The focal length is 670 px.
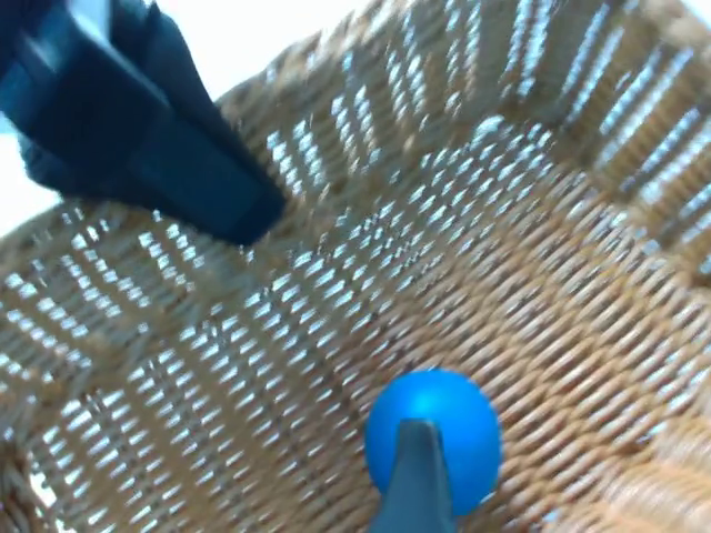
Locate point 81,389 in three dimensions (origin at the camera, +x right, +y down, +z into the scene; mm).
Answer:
(-100, 38, 250)

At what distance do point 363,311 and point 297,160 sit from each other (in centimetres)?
6.1

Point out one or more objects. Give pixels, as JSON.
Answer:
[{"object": "ball", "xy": [461, 429]}]

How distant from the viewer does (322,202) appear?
259mm

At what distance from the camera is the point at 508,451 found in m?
0.230

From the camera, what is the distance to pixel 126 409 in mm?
249

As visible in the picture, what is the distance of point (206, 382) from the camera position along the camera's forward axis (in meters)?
0.251

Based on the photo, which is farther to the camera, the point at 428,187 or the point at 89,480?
the point at 428,187

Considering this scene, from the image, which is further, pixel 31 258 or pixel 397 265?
pixel 397 265

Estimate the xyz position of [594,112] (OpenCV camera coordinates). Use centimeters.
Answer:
(9.1, -6.6, 25.9)

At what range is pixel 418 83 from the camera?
0.805ft

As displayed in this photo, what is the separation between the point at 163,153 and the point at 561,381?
0.501 feet

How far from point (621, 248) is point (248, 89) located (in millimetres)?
149

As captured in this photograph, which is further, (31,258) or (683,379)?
(683,379)

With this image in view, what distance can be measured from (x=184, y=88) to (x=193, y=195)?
0.033m

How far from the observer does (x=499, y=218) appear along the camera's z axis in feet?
0.869

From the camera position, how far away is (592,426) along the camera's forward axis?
232mm

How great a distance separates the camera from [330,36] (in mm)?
218
